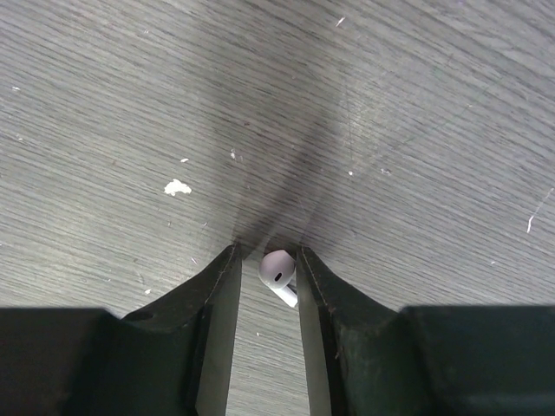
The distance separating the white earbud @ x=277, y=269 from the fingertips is 0.8 centimetres.
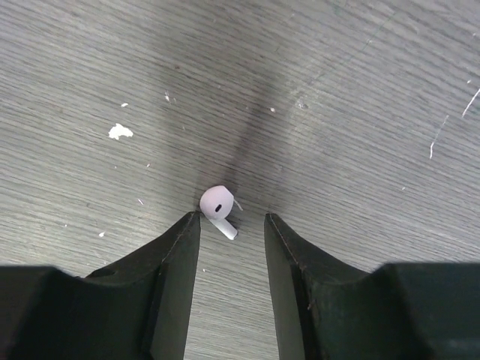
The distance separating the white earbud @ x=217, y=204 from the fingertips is 1.2 centimetres.
